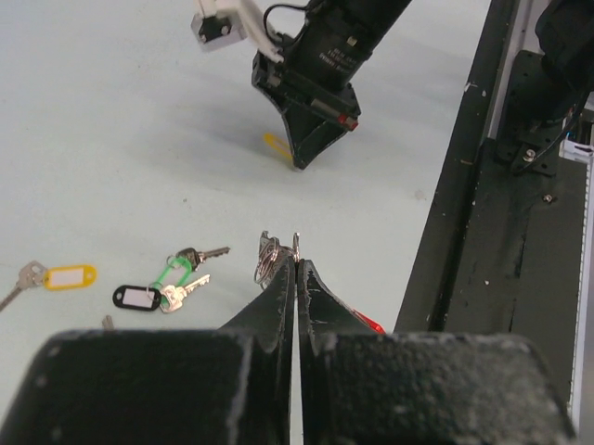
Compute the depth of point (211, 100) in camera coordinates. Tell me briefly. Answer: The distance from the camera to point (211, 100) is 44.9 centimetres.
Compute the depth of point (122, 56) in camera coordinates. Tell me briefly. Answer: The distance from the camera to point (122, 56) is 47.6 centimetres.
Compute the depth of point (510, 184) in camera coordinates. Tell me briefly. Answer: The distance from the camera to point (510, 184) is 41.0 centimetres.
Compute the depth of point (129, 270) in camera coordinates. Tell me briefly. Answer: The distance from the camera to point (129, 270) is 35.3 centimetres.
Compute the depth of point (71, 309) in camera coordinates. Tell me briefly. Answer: The distance from the camera to point (71, 309) is 33.5 centimetres.
